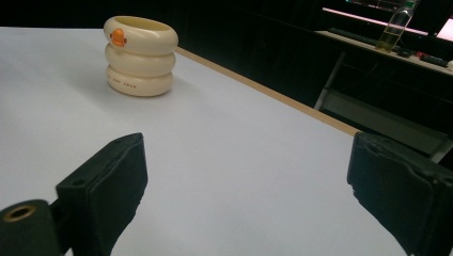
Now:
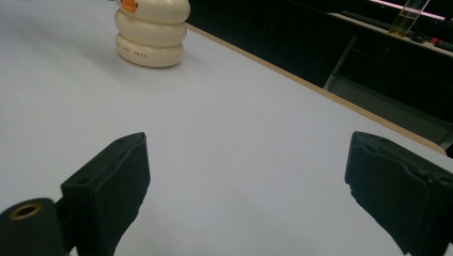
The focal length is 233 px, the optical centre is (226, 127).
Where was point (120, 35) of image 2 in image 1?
[110, 67]
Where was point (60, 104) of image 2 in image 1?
[48, 141]
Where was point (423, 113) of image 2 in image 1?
[416, 124]
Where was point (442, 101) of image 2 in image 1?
[433, 112]
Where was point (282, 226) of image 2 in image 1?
out of view
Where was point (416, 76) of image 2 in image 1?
[405, 88]
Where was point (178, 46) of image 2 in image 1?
[168, 75]
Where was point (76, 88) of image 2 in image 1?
[65, 122]
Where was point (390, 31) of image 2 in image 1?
[377, 47]
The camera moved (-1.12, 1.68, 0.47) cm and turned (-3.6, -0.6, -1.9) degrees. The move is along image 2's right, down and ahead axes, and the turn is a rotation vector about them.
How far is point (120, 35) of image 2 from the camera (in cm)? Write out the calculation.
In image 1: (110, 67)
Lens distortion: small
Without the rotation = (110, 67) rotated by (3.6, 0.6, 1.9) degrees = (113, 48)
Parallax in y = 48 - 35 = 13 px
Pixels from centre = 48 - 127 = -79 px
Depth = (focal length * move down - pixels from centre * move ahead) / parallax = (233 * 1.68 - (-79) * 0.47) / 13 = (391.44 - (-37.13)) / 13 = 428.57 / 13 = 33.0 cm
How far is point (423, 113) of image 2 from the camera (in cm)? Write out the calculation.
In image 1: (416, 124)
Lens distortion: small
Without the rotation = (416, 124) rotated by (3.6, 0.6, 1.9) degrees = (421, 116)
Parallax in y = 116 - 113 = 3 px, too small to triangulate
Depth by eye ≈ 140.9 cm
